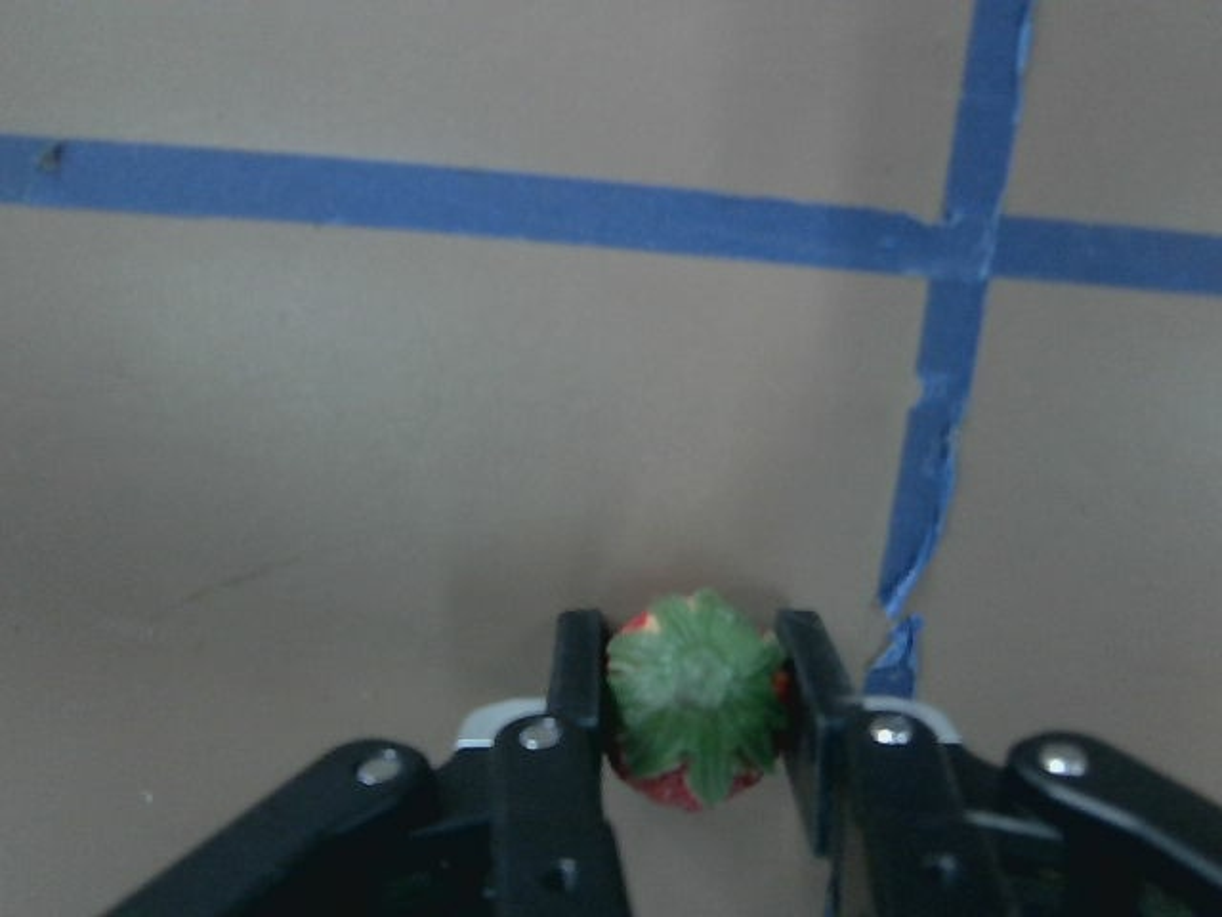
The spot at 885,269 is 0.0 centimeters above the work surface.
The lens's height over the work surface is 14.2 centimeters.
